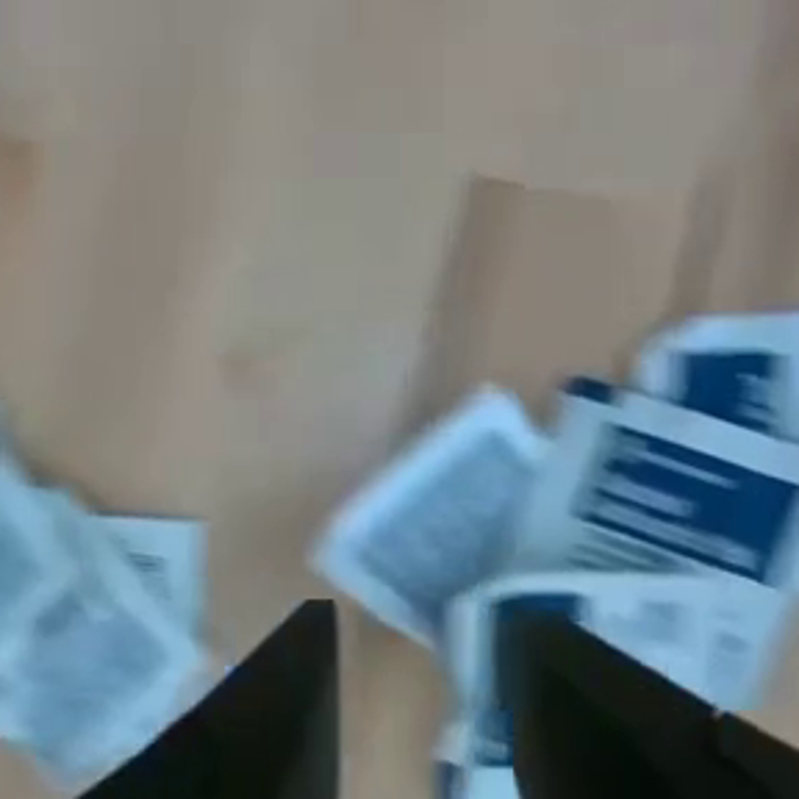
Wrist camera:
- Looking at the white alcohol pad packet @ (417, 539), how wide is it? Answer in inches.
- About 1.1 in across.
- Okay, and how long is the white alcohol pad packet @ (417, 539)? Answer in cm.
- I'd say 4.7 cm.
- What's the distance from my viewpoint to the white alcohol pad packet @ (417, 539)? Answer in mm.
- 171 mm.
